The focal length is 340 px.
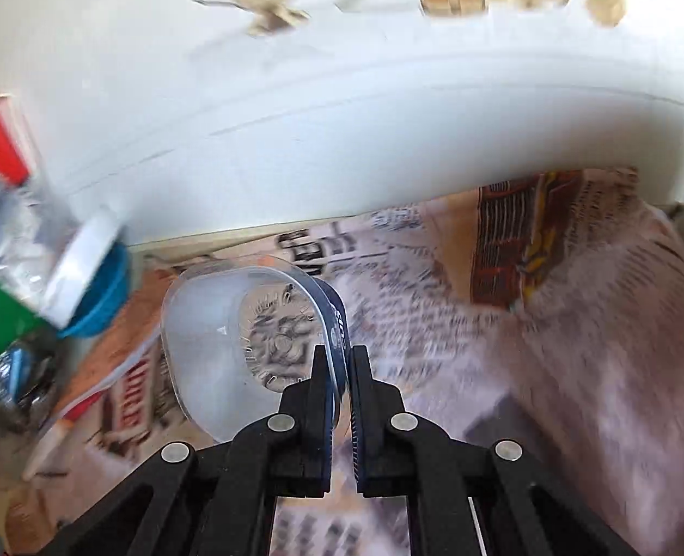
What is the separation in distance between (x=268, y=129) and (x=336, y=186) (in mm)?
114

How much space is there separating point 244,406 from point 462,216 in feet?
1.079

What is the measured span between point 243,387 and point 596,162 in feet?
1.437

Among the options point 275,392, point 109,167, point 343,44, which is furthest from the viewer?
point 109,167

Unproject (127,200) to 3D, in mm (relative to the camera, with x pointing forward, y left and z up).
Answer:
(482, 370, 133)

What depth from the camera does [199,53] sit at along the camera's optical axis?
0.297 m

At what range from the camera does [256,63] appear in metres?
0.305

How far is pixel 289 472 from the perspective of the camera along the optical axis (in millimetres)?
62

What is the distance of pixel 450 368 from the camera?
0.898ft

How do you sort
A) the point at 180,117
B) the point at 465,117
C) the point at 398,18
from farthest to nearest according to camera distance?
the point at 180,117
the point at 465,117
the point at 398,18

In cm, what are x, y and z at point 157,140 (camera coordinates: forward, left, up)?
(39.3, 26.1, 19.5)

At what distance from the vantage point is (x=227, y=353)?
17.0 centimetres

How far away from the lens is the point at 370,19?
25.6 cm

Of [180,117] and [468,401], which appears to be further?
[180,117]

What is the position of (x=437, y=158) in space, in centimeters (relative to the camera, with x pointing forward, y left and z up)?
(36.3, -11.2, 13.9)

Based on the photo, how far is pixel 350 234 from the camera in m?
0.421

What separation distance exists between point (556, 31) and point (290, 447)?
396 mm

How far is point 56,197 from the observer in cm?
34.6

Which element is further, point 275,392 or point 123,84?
point 123,84

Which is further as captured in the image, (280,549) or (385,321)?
(385,321)

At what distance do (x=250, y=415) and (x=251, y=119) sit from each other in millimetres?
339

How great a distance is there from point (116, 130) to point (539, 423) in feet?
2.033

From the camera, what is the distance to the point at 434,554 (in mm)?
37
